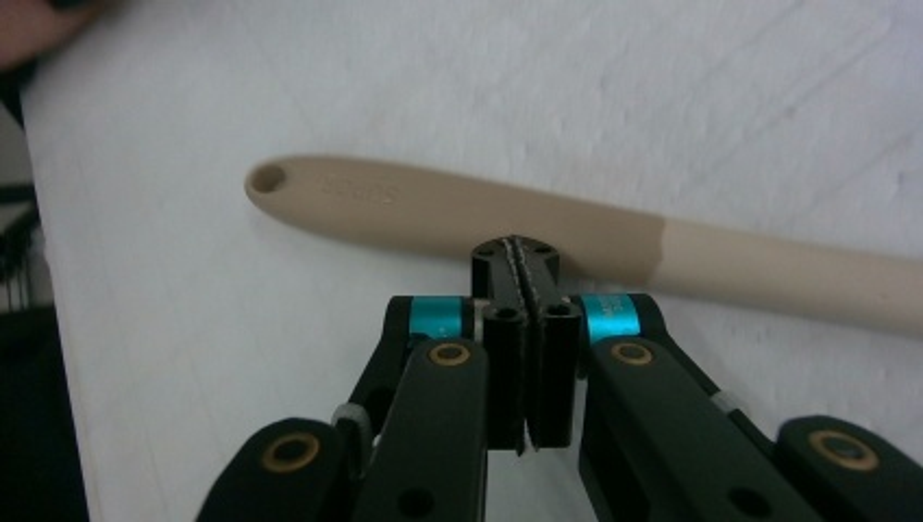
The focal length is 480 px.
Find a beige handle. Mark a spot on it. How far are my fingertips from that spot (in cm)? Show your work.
Where the fingertips would meet: at (499, 287), depth ~ 11.2 cm
Beige handle: at (388, 205), depth ~ 11.2 cm
Forward = object depth - fingertip depth = 11.2 - 11.2 = 0.0 cm
Right of the fingertips ~ -2.6 cm
Down from the fingertips ~ -1.9 cm
Straight-line distance = sqrt(forward**2 + right**2 + down**2) = sqrt(0.0**2 + (-2.6)**2 + (-1.9)**2) = 3.2 cm
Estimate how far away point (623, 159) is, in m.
0.12
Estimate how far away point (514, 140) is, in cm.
13.2
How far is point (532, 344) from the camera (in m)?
0.08
